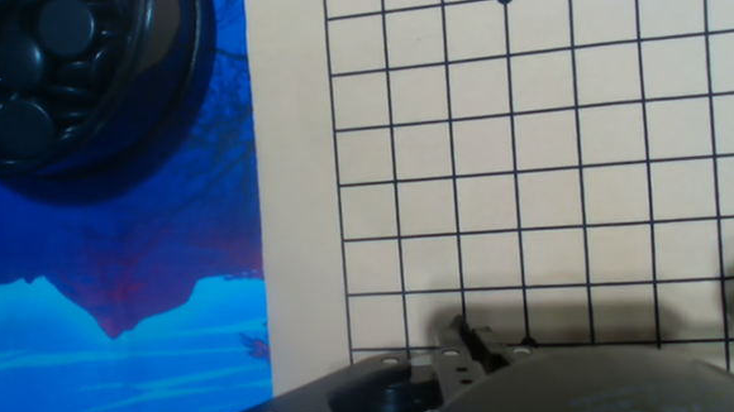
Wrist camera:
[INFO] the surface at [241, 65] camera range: 24.2 centimetres.
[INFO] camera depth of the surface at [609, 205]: 21.8 centimetres.
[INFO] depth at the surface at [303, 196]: 23.8 centimetres.
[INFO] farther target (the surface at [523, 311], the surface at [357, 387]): The surface at [523, 311].
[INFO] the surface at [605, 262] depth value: 21.8 centimetres.
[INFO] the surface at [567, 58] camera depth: 21.9 centimetres.
